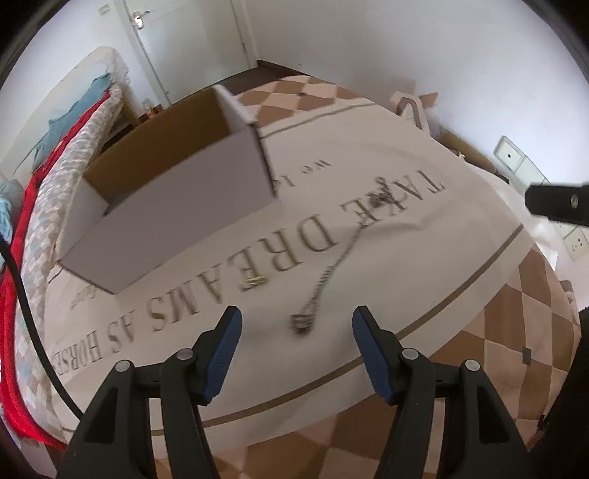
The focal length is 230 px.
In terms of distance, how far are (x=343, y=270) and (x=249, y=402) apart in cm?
10.2

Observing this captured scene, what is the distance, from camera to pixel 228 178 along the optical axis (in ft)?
0.45

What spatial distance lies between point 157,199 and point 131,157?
12.5 cm

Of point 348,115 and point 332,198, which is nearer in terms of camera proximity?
point 332,198

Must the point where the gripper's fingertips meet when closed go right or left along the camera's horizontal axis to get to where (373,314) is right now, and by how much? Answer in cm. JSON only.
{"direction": "right", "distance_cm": 4.7}

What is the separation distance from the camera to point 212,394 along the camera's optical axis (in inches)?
2.56

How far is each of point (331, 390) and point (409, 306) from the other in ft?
0.23

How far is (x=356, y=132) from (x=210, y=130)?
156 mm

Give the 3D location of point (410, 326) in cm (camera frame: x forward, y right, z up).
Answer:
(12.0, 7.0, -4.6)

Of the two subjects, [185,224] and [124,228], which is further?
[185,224]

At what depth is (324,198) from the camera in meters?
0.17

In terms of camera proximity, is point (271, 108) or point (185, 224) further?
point (271, 108)

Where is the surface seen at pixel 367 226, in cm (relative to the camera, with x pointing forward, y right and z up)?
(15.5, 5.1, 1.7)

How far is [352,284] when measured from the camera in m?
0.14

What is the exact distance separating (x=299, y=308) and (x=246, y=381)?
0.186 feet

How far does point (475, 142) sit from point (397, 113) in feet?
1.09

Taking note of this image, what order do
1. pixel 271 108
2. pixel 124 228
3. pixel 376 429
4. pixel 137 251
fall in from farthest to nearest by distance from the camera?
pixel 271 108, pixel 137 251, pixel 124 228, pixel 376 429

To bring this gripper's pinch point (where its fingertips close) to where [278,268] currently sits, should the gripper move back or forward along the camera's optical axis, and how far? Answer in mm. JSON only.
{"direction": "forward", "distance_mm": 19}

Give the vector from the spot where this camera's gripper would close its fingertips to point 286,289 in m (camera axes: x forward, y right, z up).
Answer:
(0.012, -0.006, 0.010)

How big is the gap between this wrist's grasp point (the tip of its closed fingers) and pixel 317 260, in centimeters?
3.6

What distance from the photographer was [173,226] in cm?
14.3

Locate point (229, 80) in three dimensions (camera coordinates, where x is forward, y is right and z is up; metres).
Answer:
(1.497, -0.579, 1.478)

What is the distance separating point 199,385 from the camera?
0.205ft

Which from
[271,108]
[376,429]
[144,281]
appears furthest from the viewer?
[271,108]

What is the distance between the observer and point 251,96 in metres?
0.28

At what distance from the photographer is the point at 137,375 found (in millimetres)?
61

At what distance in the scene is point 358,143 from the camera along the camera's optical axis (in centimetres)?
19.9
